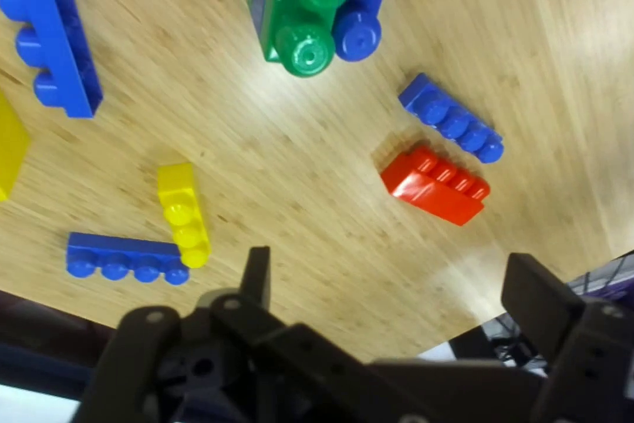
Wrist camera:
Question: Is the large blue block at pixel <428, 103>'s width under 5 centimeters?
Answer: Yep

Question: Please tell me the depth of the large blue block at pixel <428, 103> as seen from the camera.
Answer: 38.4 centimeters

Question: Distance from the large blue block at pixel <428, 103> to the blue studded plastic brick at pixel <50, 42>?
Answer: 29.3 centimeters

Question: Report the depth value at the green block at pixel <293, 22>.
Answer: 19.9 centimeters

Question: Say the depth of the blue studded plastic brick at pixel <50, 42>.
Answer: 28.2 centimeters

